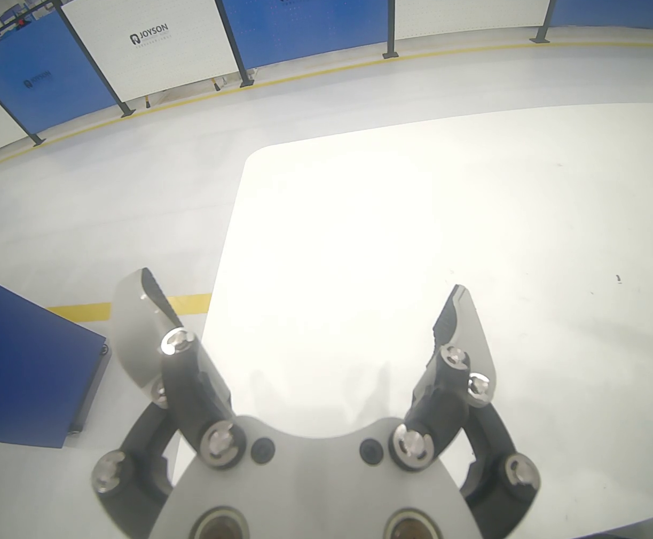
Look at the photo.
Can you see whether the point at <220, 112> or the point at <498, 72> is farther from the camera?
point at <220, 112>
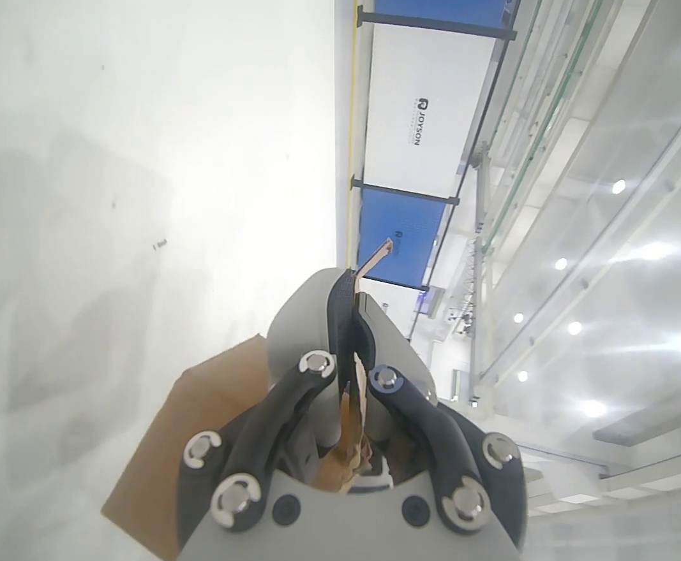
Can you see whether the point at <626, 441> or the point at <644, 74> is farther from the camera?
point at <626, 441>
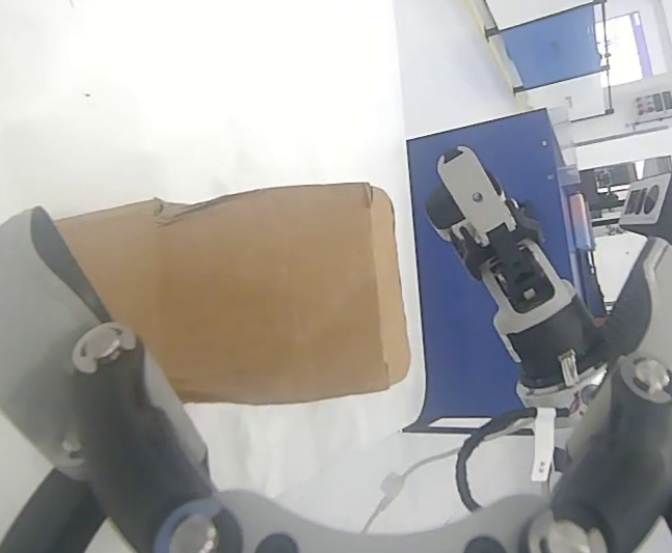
Can you see whether the point at <404, 249> or the point at <504, 300> is farther from the camera?
point at <404, 249>
